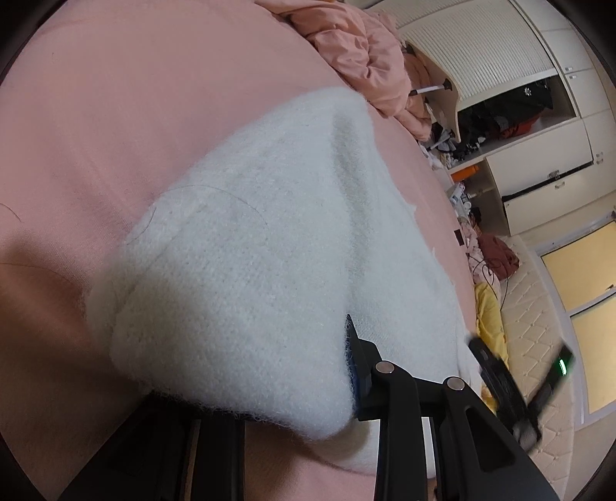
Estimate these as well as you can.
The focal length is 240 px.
Of pixel (333, 365) and pixel (495, 168), the one sitting further away is pixel (495, 168).
Weighing pixel (216, 91) against pixel (494, 369) for camera distance, the nearer is pixel (216, 91).
Pixel (495, 211) has a depth from the camera of 144.8 cm.
As the crow flies, pixel (216, 91) to pixel (494, 369) is 30.2 cm.
